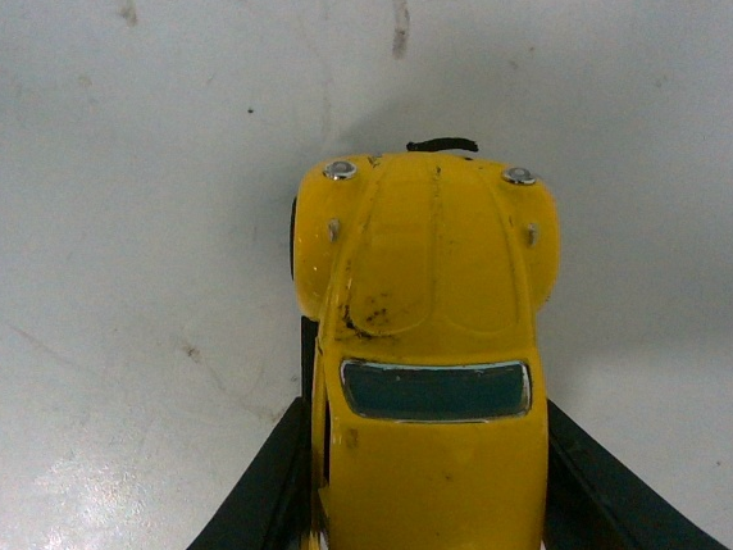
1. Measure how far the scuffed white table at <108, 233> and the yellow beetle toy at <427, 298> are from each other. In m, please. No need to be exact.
0.07 metres.
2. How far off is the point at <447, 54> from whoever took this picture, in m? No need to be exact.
0.11 metres.
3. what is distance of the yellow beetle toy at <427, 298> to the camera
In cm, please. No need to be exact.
8 centimetres.
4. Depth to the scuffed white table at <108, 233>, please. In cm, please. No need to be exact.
11 centimetres.
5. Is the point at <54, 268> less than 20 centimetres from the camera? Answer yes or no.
Yes.
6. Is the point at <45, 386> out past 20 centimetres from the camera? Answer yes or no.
No.
